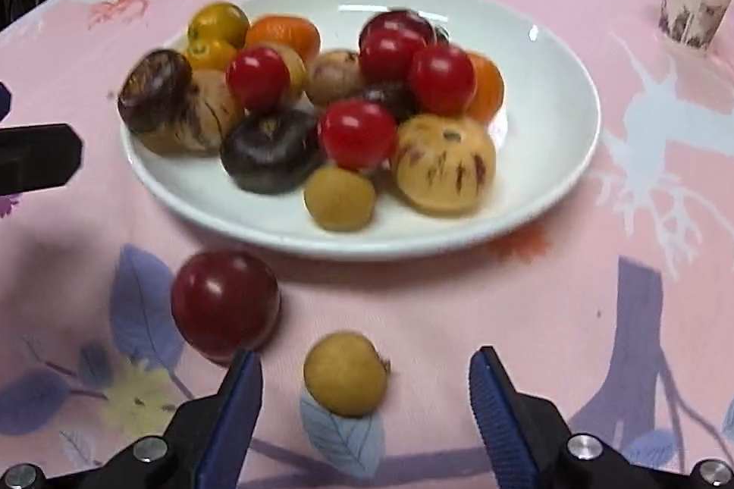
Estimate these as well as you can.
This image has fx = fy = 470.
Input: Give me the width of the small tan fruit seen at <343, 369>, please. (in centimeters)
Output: Best guess: 2.9 cm.
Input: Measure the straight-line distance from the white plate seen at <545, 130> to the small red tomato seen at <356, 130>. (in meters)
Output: Straight line: 0.115 m.
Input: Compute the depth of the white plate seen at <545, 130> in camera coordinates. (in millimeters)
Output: Depth: 229 mm.
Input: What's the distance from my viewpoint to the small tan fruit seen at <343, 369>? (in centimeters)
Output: That's 14.3 cm.
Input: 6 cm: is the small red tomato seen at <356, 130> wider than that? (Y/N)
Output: N
